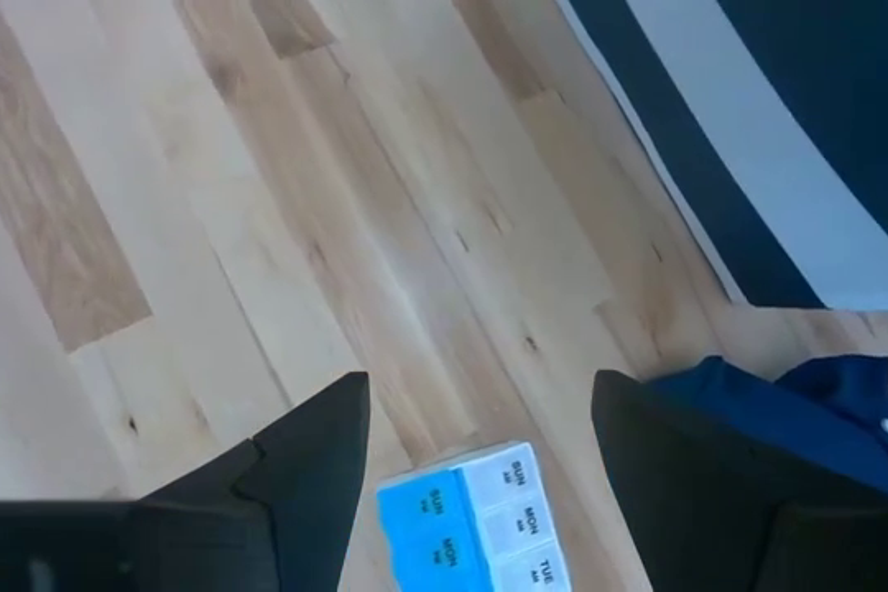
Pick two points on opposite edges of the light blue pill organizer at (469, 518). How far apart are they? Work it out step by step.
True size: about 8.9 cm
Edges: (390, 554), (551, 514)
Size in pixels = sqrt((551 - 390)^2 + (554 - 514)^2) = 166 px
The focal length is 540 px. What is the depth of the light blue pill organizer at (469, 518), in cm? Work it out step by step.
Depth = focal length * true size / size in pixels = 540 * 8.9 / 166 = 29.0 cm
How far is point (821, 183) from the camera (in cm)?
25.5
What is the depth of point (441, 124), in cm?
35.7
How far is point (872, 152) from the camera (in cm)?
22.2
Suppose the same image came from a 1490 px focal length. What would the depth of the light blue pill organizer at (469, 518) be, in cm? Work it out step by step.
Depth = focal length * true size / size in pixels = 1490 * 8.9 / 166 = 79.9 cm
